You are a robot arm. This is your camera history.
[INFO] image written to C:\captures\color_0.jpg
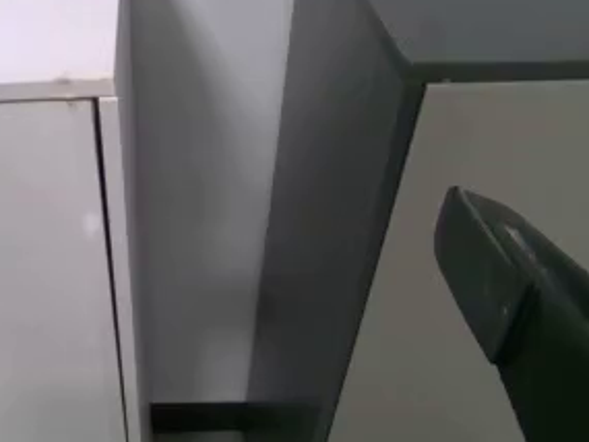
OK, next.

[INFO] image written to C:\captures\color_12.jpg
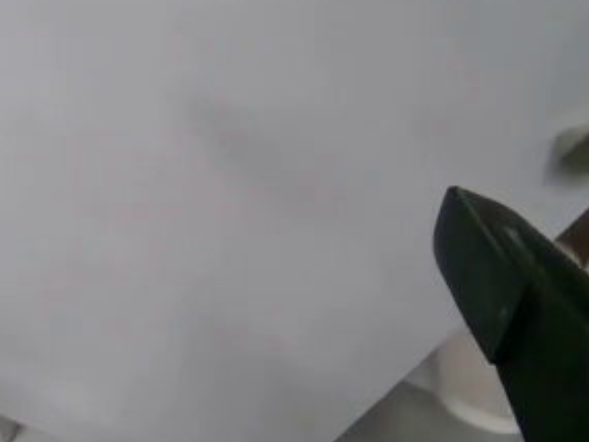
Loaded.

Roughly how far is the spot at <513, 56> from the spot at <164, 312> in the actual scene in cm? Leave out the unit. 23.6
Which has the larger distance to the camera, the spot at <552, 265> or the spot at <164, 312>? spot at <164, 312>
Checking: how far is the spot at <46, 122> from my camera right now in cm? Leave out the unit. 27.9
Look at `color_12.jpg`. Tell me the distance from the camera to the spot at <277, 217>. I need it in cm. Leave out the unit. 29.7
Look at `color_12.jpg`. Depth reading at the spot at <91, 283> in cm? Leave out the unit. 37.8
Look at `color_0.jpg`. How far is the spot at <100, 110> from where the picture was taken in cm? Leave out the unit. 42.1
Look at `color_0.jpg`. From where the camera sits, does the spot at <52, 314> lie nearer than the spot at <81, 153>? no
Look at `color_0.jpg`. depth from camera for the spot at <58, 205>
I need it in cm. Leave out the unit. 46.3
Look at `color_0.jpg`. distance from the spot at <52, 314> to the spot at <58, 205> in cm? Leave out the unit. 12.8
